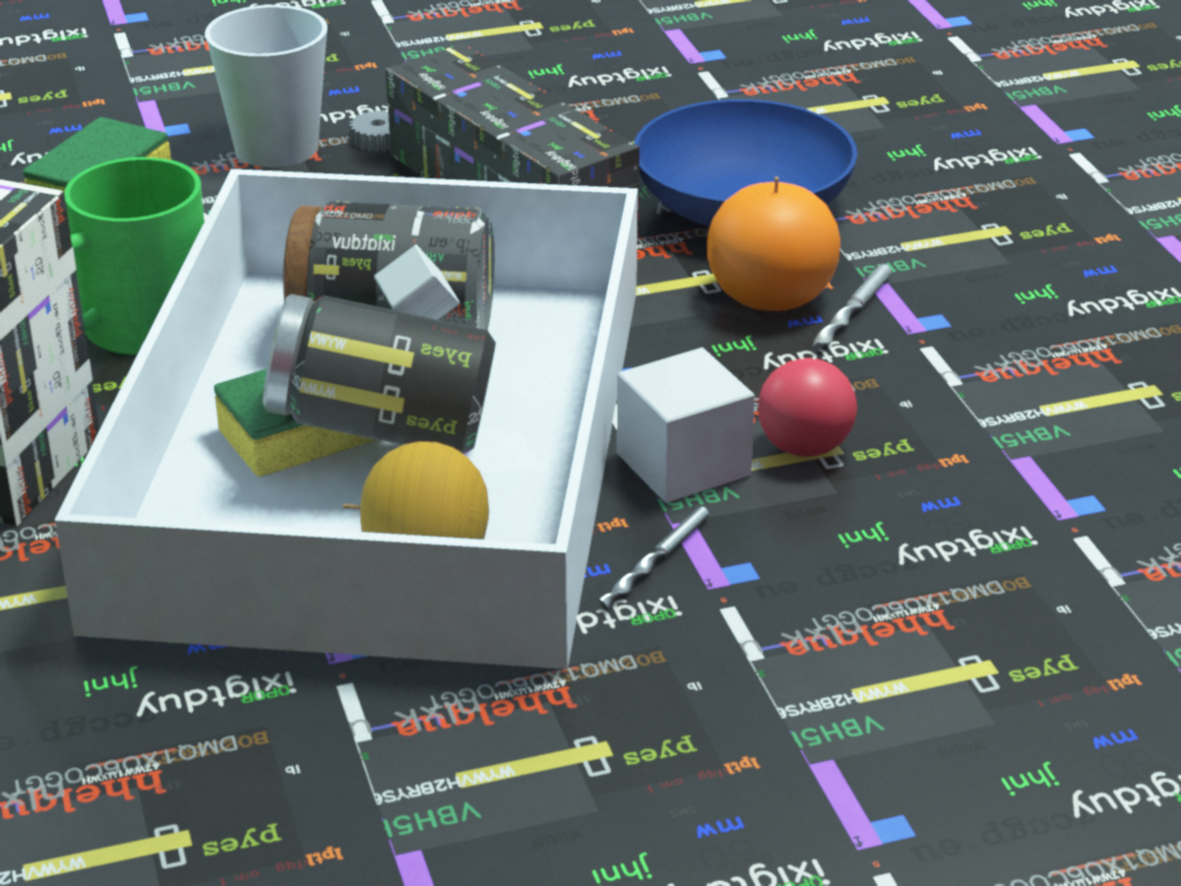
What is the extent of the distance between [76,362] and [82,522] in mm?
176

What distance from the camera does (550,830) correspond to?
110.4 cm

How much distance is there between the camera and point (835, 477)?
1340 millimetres

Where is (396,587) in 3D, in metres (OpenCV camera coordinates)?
(-0.098, 0.073, 1.183)

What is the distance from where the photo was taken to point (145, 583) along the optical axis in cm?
120.0

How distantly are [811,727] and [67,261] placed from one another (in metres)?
0.488

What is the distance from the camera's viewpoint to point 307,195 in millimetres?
1493

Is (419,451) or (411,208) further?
(411,208)

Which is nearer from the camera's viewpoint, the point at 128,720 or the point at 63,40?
the point at 128,720

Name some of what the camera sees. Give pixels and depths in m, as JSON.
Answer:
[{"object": "block", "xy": [684, 424], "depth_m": 1.296}]

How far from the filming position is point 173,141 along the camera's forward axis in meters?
1.691

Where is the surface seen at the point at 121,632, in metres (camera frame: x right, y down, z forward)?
(-0.244, 0.099, 1.220)

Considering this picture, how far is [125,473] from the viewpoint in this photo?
1.281 meters

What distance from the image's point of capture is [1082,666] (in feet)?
3.940

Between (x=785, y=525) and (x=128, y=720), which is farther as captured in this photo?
(x=785, y=525)

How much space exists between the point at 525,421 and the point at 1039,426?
0.304m

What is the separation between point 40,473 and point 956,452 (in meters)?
0.524

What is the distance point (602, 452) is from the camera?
4.378 feet
